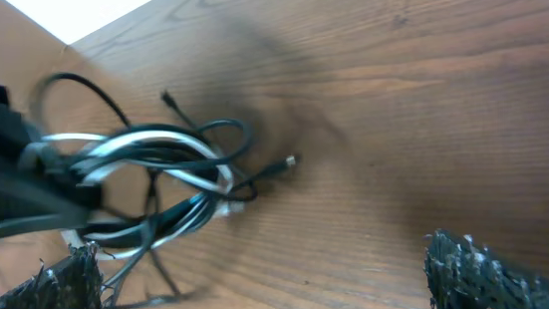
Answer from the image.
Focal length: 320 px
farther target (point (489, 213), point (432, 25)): point (432, 25)
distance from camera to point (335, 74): 12.0 inches
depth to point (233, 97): 14.6 inches
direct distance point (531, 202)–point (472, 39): 5.1 inches
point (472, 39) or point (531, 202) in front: point (531, 202)
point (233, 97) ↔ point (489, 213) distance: 10.5 inches
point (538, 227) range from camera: 7.0 inches
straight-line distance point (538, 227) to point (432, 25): 6.8 inches
